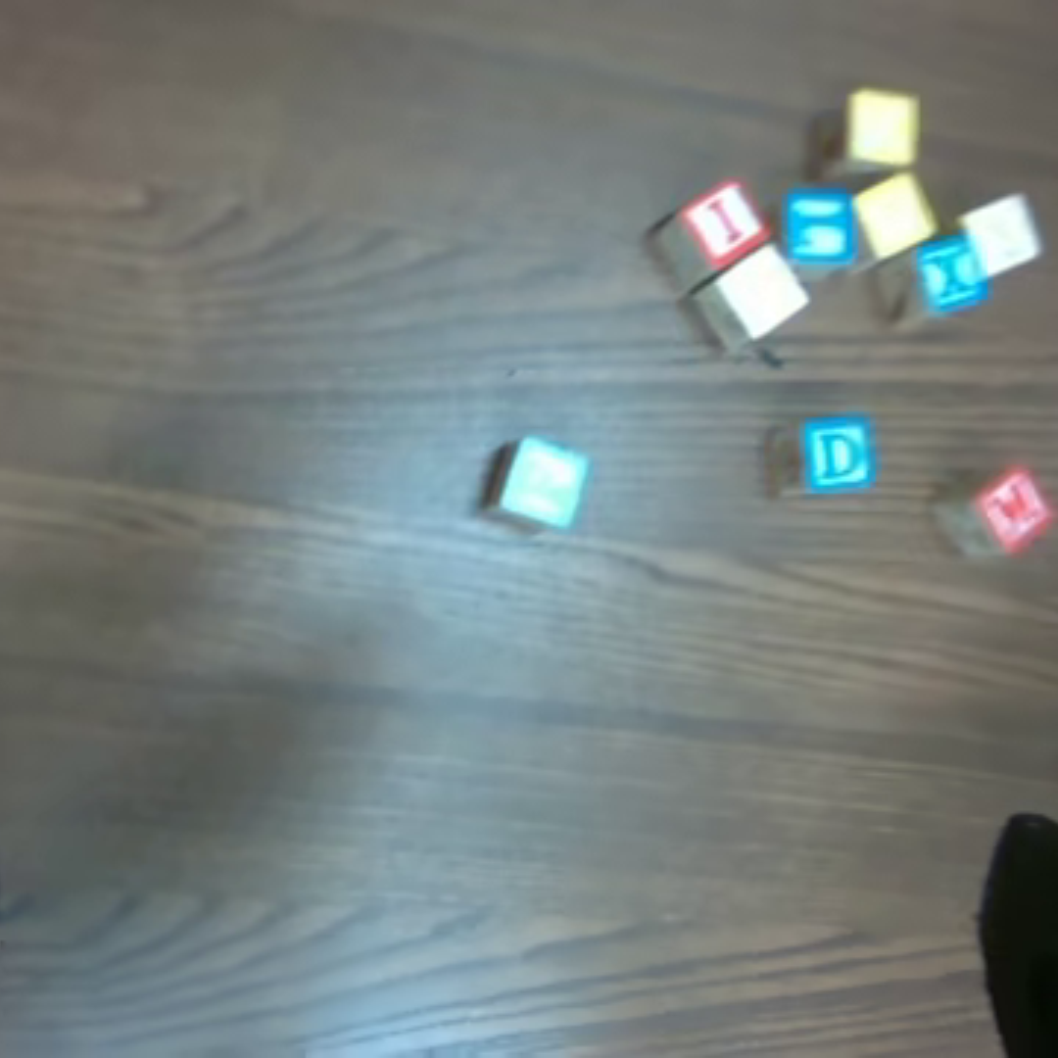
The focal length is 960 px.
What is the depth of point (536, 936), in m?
0.41
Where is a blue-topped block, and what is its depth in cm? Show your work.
Position in the image: (839, 439)
Edges: (839, 418), (839, 492)
Span in the image = 492 - 418 = 74 px
True span ~ 3.2 cm
Depth = focal length * true span / span in the image = 960 * 3.2 / 74 = 41.5 cm
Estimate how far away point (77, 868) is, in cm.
37.5
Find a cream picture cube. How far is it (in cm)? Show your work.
Position in the image: (753, 295)
Edges: (712, 327), (793, 274)
Span in the image = sqrt((793 - 712)**2 + (327 - 274)**2) = 97 px
True span ~ 4.0 cm
Depth = focal length * true span / span in the image = 960 * 4.0 / 97 = 39.6 cm
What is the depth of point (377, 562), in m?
0.40
